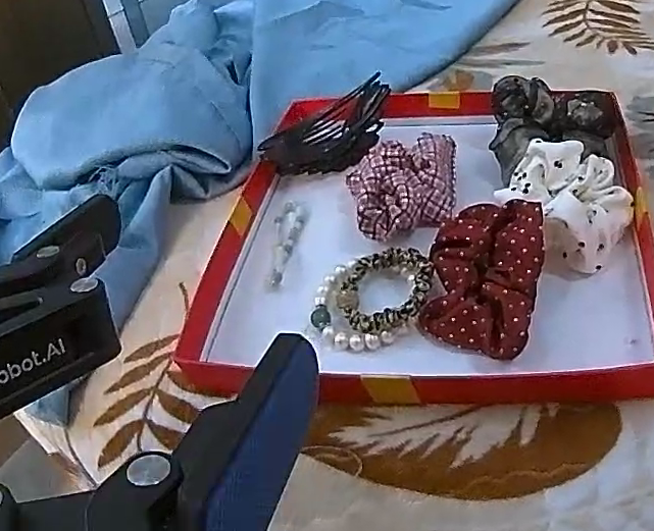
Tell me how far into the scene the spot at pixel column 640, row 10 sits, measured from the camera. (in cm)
56.9 centimeters.
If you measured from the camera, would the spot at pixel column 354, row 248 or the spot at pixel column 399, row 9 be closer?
The spot at pixel column 354, row 248.
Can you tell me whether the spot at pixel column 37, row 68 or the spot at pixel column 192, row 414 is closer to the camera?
The spot at pixel column 192, row 414.
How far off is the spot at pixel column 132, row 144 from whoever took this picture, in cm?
47.2 centimeters.
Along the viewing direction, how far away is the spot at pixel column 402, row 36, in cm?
61.2 centimeters.
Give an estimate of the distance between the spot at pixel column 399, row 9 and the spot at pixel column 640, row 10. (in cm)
27.1 centimeters.
